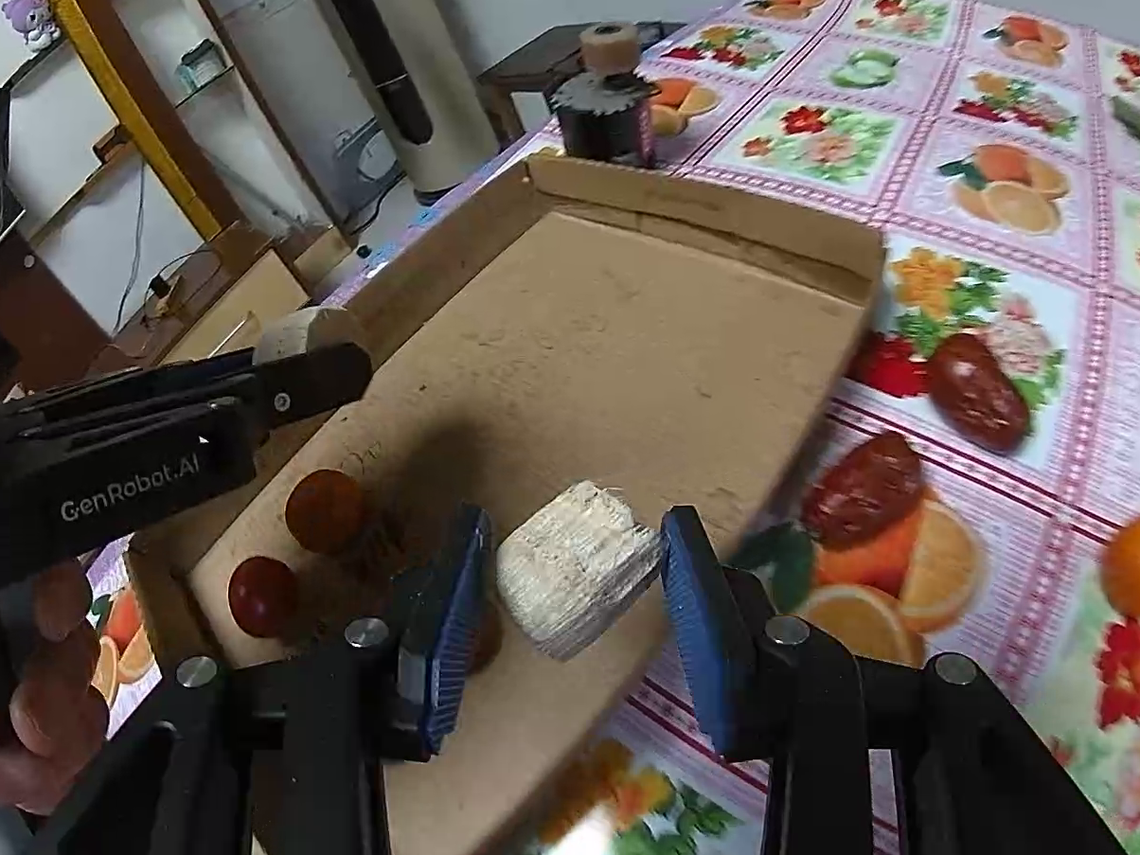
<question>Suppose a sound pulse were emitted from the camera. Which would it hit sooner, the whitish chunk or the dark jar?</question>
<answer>the whitish chunk</answer>
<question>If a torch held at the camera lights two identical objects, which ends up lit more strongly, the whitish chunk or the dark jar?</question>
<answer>the whitish chunk</answer>
